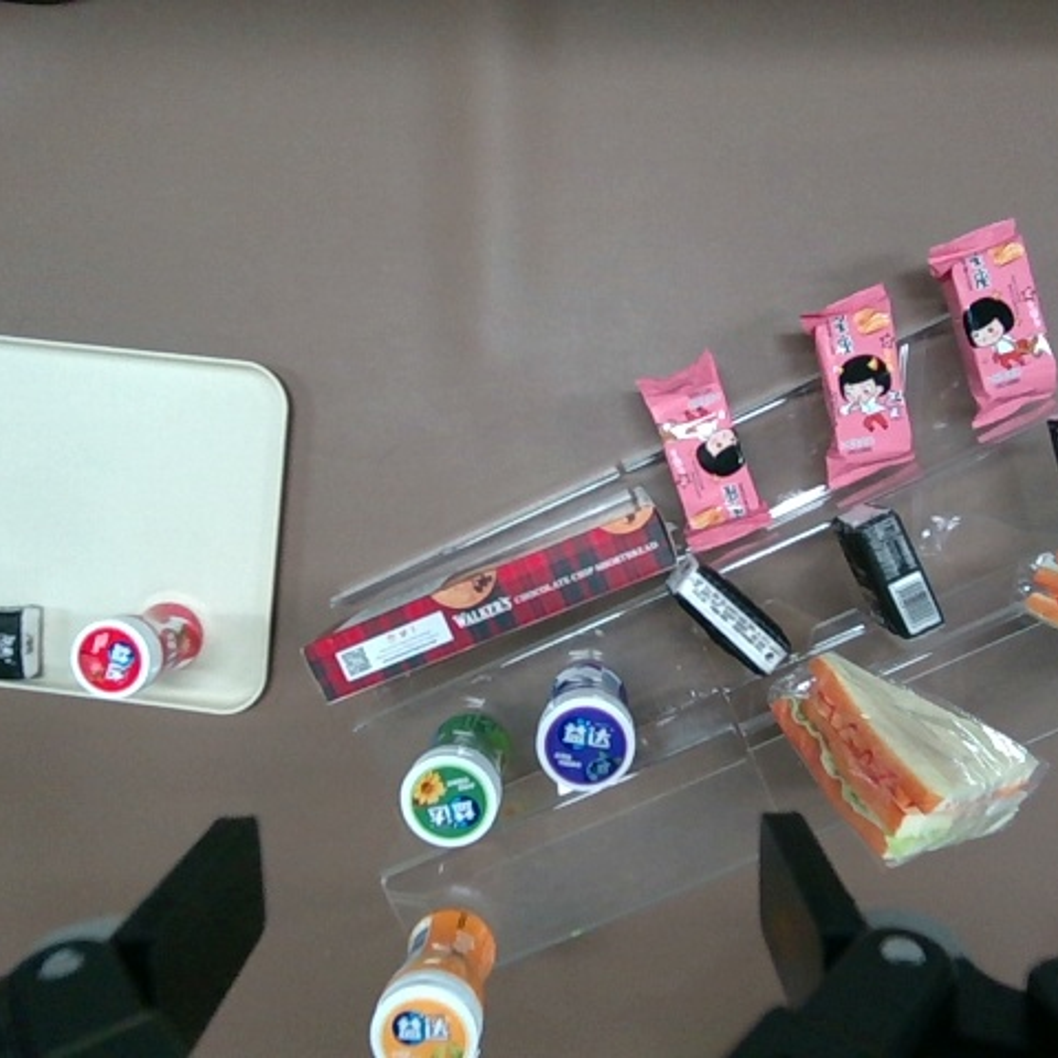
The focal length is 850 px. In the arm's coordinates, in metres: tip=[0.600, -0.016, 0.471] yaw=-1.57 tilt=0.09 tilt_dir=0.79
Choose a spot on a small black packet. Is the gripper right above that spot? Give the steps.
Small black packet: at (882, 560)
Where the gripper would land: (596, 576)
Gap right in the picture ≈ 0.163 m
Gap up in the picture ≈ 0.011 m
Picture right, in the arm's axes = (cos(yaw), sin(yaw)) = (cos(-1.57), sin(-1.57)) = (0.001, -1.000)
Picture up, in the arm's axes = (-sin(yaw), cos(yaw)) = (1.000, 0.001)
Move = gap right × picture right + gap up × picture up = 0.163 × (0.001, -1.000) + 0.011 × (1.000, 0.001) = (0.011, -0.163) m
Goal = tip + move = (0.600, -0.016) + (0.011, -0.163) = (0.611, -0.179) m
Length of the move = √(0.011² + (-0.163)²) = 0.163 m
Lined up (within 0.02 m)? 0.163 ≥ 0.02, so no
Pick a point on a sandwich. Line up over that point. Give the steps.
Sandwich: at (918, 772)
Where the gripper would land: (596, 576)
Gap right in the picture ≈ 0.149 m
Gap up in the picture ≈ -0.073 m
Picture right, in the arm's axes = (cos(yaw), sin(yaw)) = (cos(-1.57), sin(-1.57)) = (0.001, -1.000)
Picture up, in the arm's axes = (-sin(yaw), cos(yaw)) = (1.000, 0.001)
Move = gap right × picture right + gap up × picture up = 0.149 × (0.001, -1.000) + (-0.073) × (1.000, 0.001) = (-0.073, -0.149) m
Goal = tip + move = (0.600, -0.016) + (-0.073, -0.149) = (0.527, -0.165) m
Length of the move = √((-0.073)² + (-0.149)²) = 0.166 m
Lined up before the move (within 0.02 m)? 0.166 ≥ 0.02, so no
